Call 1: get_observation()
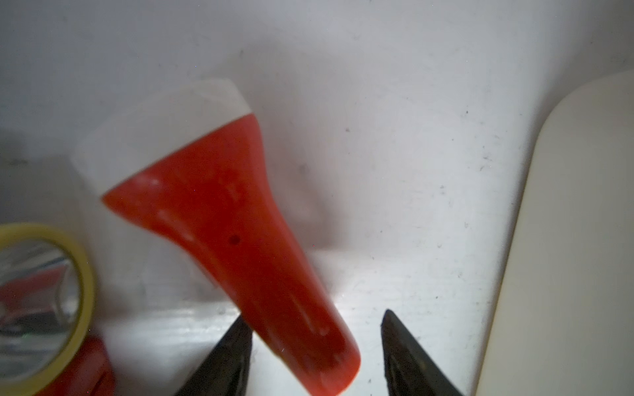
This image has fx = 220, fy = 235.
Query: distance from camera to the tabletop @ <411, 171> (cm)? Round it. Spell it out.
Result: thirteen centimetres
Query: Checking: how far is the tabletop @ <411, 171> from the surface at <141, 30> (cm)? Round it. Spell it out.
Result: thirteen centimetres
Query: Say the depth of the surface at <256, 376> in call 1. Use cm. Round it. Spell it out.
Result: twelve centimetres
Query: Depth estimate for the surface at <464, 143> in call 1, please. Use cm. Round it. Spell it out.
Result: thirteen centimetres
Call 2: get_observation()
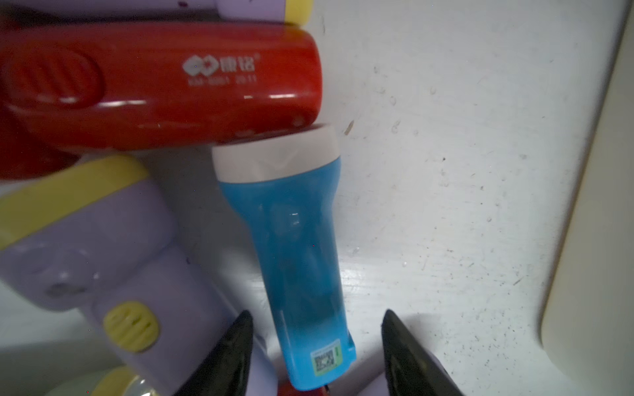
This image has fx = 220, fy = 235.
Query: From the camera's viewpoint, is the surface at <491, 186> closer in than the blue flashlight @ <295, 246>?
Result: nope
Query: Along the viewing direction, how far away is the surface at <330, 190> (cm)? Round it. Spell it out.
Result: eight centimetres
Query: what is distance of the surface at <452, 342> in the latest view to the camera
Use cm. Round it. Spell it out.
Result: seventeen centimetres
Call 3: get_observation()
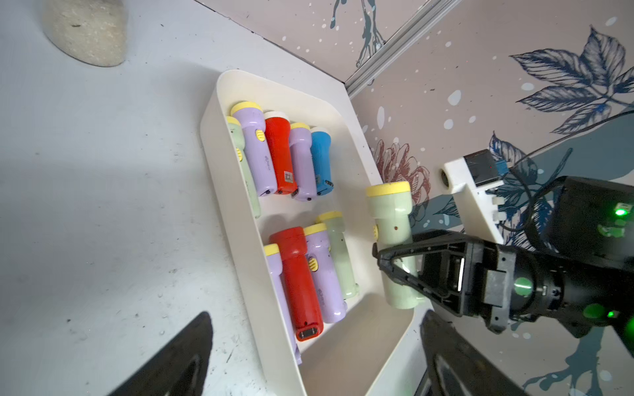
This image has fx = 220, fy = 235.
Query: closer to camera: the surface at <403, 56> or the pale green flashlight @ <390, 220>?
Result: the pale green flashlight @ <390, 220>
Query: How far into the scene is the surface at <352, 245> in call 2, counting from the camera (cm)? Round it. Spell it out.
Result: thirteen centimetres
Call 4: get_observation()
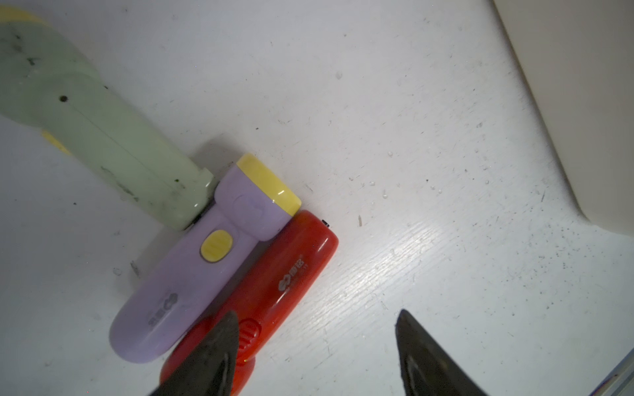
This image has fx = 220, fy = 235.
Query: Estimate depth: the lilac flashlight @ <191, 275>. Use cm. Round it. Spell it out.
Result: twelve centimetres
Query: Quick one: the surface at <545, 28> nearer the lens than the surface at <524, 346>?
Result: yep
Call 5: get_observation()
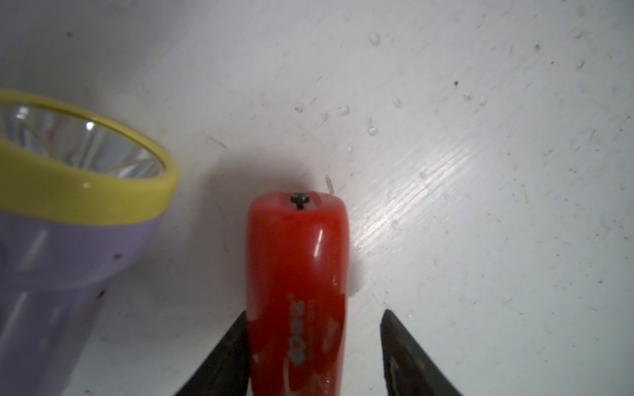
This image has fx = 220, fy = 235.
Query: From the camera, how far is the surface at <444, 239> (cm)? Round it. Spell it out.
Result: eleven centimetres
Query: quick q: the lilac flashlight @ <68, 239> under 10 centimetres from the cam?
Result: yep
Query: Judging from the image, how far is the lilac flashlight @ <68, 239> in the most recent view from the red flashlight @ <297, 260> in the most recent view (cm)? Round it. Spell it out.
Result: five centimetres
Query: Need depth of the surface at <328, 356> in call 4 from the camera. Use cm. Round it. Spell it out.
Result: seventeen centimetres
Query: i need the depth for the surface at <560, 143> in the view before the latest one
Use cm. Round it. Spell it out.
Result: twenty centimetres
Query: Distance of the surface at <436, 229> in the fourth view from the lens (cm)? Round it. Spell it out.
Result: nineteen centimetres
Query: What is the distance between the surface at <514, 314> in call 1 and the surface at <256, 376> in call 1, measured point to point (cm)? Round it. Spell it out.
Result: seventeen centimetres
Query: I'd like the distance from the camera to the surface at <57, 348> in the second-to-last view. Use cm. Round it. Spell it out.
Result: fourteen centimetres
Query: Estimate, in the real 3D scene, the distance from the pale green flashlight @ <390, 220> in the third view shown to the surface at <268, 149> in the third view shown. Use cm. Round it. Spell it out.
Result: eighteen centimetres
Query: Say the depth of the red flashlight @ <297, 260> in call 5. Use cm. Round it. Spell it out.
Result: seven centimetres
